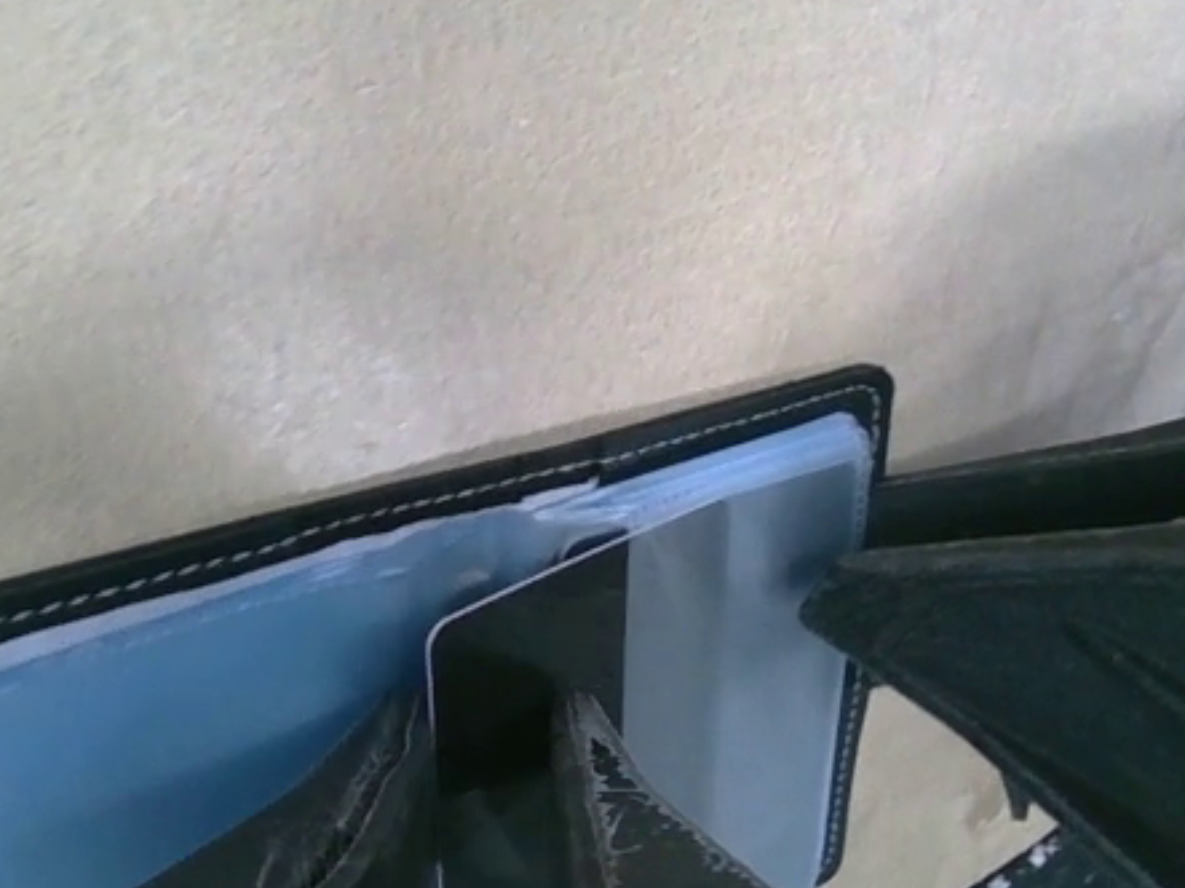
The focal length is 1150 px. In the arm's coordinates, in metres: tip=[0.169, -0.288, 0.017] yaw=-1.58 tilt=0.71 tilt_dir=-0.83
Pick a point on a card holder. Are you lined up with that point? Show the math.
Card holder: at (121, 707)
Where the gripper would land if lowered straight down: (482, 714)
Error right in the picture ≈ -0.043 m
Error up in the picture ≈ 0.013 m
Picture right, in the arm's axes = (cos(yaw), sin(yaw)) = (cos(-1.58), sin(-1.58)) = (-0.009, -1.000)
Picture up, in the arm's axes = (-sin(yaw), cos(yaw)) = (1.000, -0.009)
Move = error right × picture right + error up × picture up = -0.043 × (-0.009, -1.000) + 0.013 × (1.000, -0.009) = (0.013, 0.043) m
Goal = tip + move = (0.169, -0.288) + (0.013, 0.043) = (0.182, -0.245) m
Length of the move = √(0.013² + 0.043²) = 0.045 m
Lined up (within 0.02 m)? 0.045 ≥ 0.02, so no
